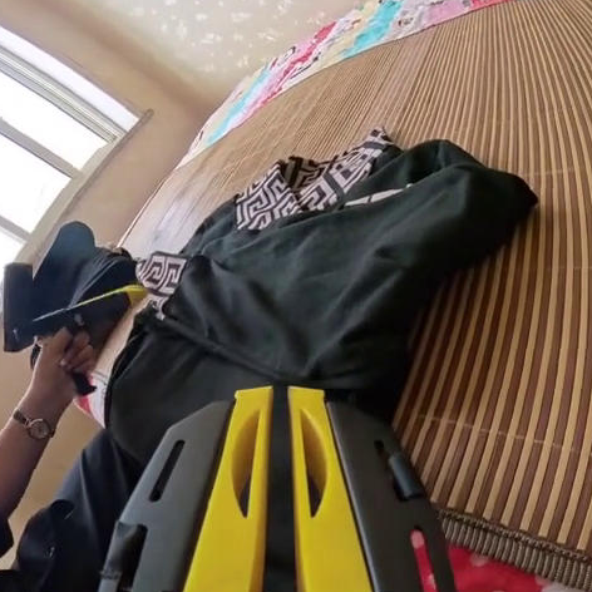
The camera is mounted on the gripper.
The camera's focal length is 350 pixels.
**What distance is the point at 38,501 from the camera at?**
Approximately 147.5 centimetres.

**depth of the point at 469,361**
Maybe 19.9 centimetres.

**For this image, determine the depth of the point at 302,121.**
Depth: 74.3 centimetres.

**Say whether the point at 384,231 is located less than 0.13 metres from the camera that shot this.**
No.

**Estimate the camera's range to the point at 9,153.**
Roughly 180.5 centimetres from the viewpoint.

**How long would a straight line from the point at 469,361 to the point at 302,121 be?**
Looks like 69.2 centimetres.

